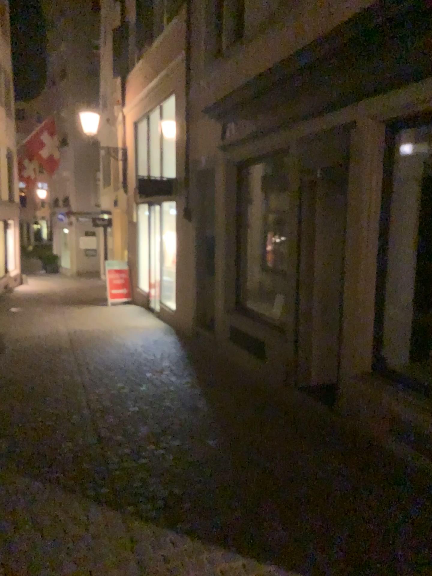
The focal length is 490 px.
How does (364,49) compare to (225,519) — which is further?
(364,49)

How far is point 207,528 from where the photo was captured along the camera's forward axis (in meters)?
2.66

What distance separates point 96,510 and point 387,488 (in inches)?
70.4

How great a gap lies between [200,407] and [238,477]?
1396 mm

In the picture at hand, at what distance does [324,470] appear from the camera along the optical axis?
332 cm

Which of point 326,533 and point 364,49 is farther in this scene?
point 364,49

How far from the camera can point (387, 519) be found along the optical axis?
2.69 metres

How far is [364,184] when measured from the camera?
386 centimetres

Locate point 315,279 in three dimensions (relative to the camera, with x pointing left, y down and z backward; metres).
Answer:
(-1.03, -0.03, -4.99)

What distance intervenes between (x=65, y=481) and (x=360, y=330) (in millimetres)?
2505

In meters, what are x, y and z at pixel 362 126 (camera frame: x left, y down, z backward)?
(-1.15, -1.22, -3.81)

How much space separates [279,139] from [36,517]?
3.88 meters

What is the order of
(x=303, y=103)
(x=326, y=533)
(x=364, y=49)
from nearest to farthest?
1. (x=326, y=533)
2. (x=364, y=49)
3. (x=303, y=103)

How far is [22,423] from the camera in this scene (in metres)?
4.20

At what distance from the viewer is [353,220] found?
3.95 metres

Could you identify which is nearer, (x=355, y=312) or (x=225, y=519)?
(x=225, y=519)

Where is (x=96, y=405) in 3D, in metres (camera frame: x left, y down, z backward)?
(1.15, 1.20, -4.72)

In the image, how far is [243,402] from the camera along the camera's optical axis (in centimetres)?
471

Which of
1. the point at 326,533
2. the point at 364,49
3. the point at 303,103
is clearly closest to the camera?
the point at 326,533

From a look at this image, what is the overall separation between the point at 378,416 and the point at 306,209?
213cm

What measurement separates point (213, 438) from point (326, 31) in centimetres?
335

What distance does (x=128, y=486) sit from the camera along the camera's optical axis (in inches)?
125

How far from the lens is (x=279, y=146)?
4930 mm
